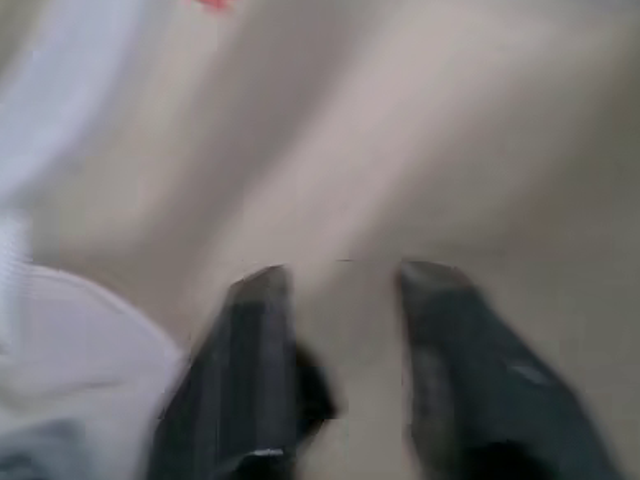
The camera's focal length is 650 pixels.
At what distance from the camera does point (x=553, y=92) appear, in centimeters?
12.8
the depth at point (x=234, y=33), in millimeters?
171
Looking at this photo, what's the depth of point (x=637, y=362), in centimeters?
10.4
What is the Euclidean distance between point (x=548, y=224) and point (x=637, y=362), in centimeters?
2.8
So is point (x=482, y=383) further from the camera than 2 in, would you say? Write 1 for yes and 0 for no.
1
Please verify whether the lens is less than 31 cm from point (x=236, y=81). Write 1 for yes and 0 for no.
1
